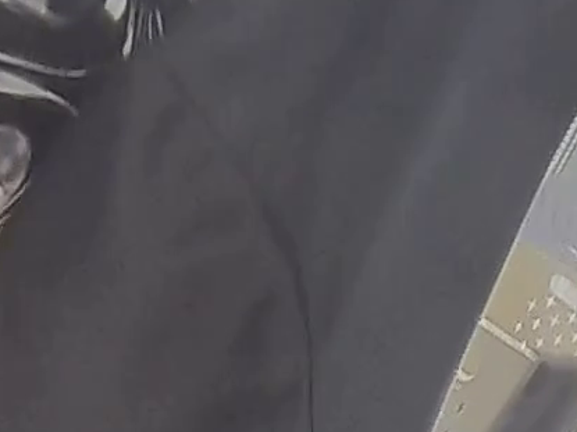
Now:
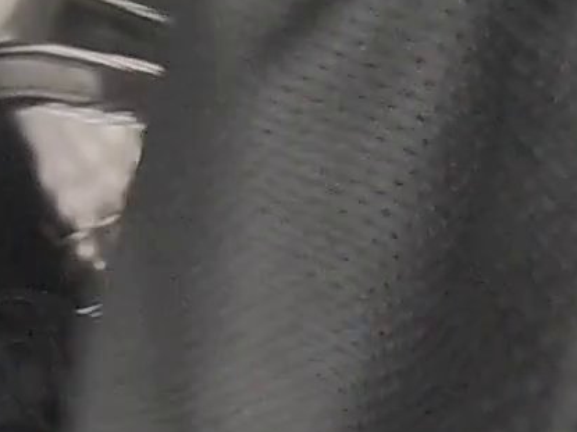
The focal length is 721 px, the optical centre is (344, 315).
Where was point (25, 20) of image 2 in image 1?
out of view
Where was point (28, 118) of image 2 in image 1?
out of view
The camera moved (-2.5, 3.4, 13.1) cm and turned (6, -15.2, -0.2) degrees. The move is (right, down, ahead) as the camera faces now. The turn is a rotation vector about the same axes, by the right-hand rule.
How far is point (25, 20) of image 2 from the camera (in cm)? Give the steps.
Same point in image 1: out of view, so can't triangulate
Depth ≈ 34.0 cm
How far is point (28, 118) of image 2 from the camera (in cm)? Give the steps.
Same point in image 1: out of view, so can't triangulate
Depth ≈ 37.9 cm
